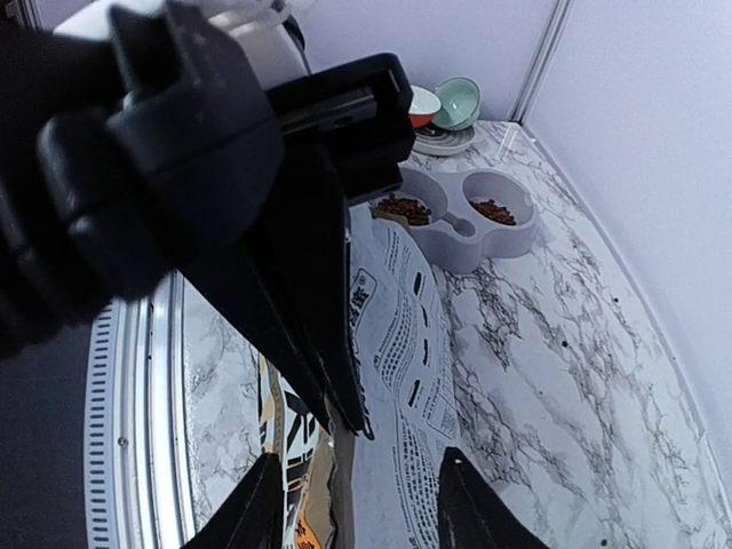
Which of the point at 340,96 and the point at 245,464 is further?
the point at 245,464

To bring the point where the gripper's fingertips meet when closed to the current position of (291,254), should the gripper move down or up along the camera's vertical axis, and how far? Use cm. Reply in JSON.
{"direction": "up", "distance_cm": 5.6}

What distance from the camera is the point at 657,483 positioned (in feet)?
1.23

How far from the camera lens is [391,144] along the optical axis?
129 mm

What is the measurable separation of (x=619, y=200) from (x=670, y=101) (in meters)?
0.22

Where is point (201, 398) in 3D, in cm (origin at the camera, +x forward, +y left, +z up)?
(39.8, 17.0, -13.9)

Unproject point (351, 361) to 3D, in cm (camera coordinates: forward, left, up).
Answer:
(11.4, 0.1, -2.6)

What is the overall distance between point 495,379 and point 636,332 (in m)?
0.29

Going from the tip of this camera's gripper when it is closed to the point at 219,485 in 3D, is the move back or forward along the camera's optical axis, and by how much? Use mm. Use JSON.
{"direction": "forward", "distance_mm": 252}

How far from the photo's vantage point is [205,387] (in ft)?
1.33

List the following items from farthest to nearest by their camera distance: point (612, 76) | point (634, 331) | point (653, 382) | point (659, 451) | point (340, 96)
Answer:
point (612, 76) → point (634, 331) → point (653, 382) → point (659, 451) → point (340, 96)

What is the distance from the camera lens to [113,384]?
1.275 ft

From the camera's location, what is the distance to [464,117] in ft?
2.31

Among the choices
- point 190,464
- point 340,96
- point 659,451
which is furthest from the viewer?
point 659,451

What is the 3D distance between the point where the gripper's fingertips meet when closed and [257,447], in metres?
0.33

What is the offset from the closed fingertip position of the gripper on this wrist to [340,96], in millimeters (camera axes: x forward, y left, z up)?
(4, 5, 98)

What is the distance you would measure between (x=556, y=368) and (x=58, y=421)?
62.9 centimetres

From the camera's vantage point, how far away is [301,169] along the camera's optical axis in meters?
0.10

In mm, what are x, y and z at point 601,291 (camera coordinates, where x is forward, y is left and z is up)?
(561, -400, -31)

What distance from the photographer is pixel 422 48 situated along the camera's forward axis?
70.7 centimetres

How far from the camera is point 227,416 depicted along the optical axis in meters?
0.39

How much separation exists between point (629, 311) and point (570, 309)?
0.432 ft

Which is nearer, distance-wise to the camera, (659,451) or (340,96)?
(340,96)

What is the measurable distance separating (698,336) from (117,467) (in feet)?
2.72

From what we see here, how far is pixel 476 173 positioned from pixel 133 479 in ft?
2.10

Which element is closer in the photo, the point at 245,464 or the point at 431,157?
the point at 245,464

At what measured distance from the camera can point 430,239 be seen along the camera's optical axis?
0.53 meters
